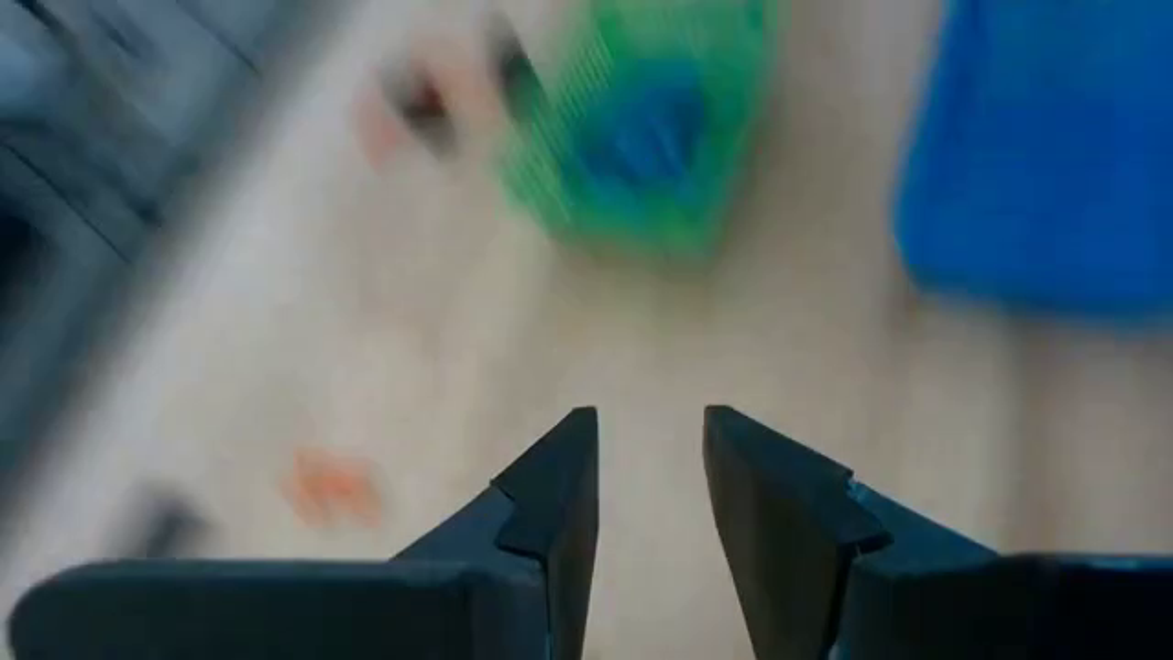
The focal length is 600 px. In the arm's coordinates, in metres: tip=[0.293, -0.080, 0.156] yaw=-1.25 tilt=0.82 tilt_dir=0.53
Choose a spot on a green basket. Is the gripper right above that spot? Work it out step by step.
Green basket: at (715, 33)
Where the gripper would land: (701, 543)
Offset right in the image ≈ 0.031 m
Offset up in the image ≈ 0.268 m
Image right, in the arm's axes = (cos(yaw), sin(yaw)) = (cos(-1.25), sin(-1.25)) = (0.315, -0.949)
Image up, in the arm's axes = (-sin(yaw), cos(yaw)) = (0.949, 0.315)
Move = offset right × image right + offset up × image up = 0.031 × (0.315, -0.949) + 0.268 × (0.949, 0.315) = (0.264, 0.055) m
New position = tip + move = (0.293, -0.080) + (0.264, 0.055) = (0.557, -0.025) m
Length of the move = √(0.264² + 0.055²) = 0.270 m
Lined up (within 0.02 m)? 0.270 ≥ 0.02, so no
